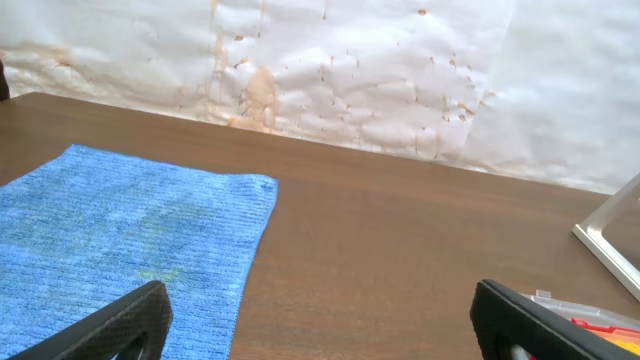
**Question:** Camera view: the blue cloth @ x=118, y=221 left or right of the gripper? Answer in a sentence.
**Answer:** Horizontally, the blue cloth @ x=118, y=221 is offset from the gripper to the left.

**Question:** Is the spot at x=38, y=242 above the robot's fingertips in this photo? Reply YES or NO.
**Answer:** YES.

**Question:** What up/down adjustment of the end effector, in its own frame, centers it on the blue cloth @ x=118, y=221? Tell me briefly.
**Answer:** It's 12.0 centimetres down.

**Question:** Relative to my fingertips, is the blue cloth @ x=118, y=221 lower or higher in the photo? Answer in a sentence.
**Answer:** In the photo, the blue cloth @ x=118, y=221 appears higher than the fingertips.

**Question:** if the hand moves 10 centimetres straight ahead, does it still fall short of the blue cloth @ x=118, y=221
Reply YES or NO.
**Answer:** YES

